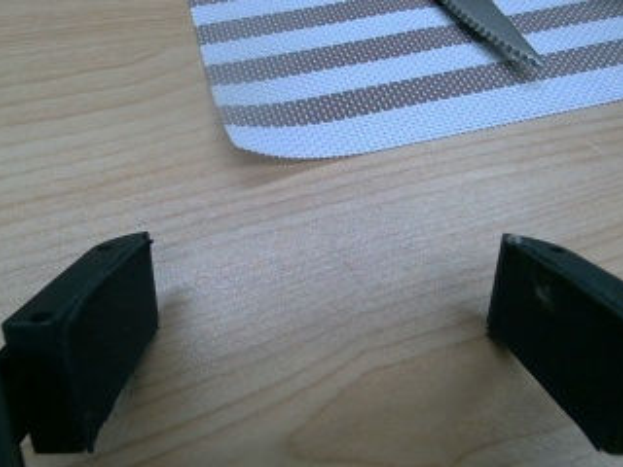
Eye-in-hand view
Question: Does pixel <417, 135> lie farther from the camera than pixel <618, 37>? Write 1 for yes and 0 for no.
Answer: 0

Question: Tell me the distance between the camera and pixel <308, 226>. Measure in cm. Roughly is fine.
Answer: 11 cm.

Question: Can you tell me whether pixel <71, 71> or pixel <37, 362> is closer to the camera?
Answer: Pixel <37, 362>.

